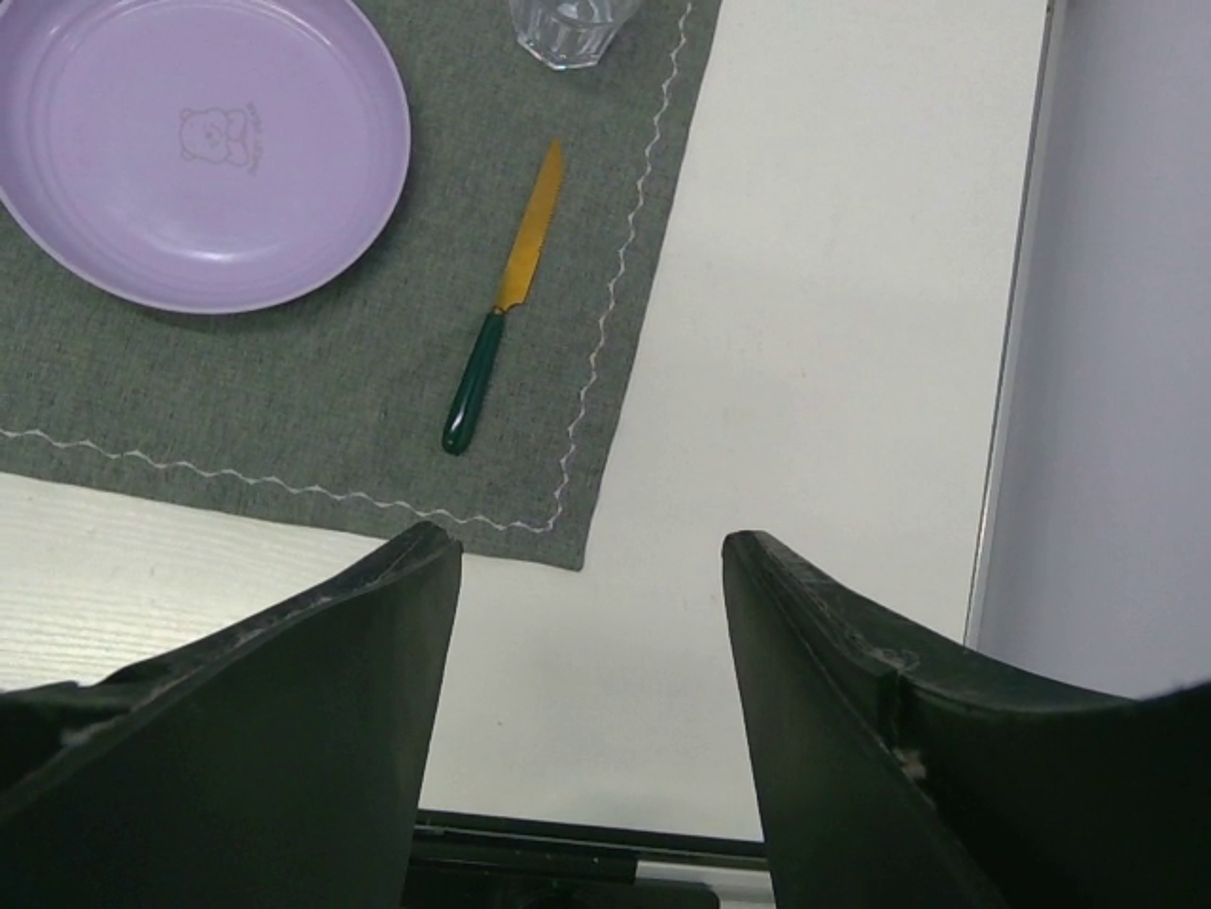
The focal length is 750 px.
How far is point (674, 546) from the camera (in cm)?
44.1
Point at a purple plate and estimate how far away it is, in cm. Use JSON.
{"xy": [203, 152], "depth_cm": 38.6}
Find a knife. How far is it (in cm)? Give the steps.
Location: (526, 247)
Endpoints: (449, 453), (561, 159)
Span in the image = sqrt((561 - 449)^2 + (453 - 159)^2) = 315 px
Real span: about 18.7 cm
Depth = focal length * real span / span in the image = 750 * 18.7 / 315 = 44.5 cm
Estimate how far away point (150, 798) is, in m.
0.054
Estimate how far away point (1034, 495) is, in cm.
51.6
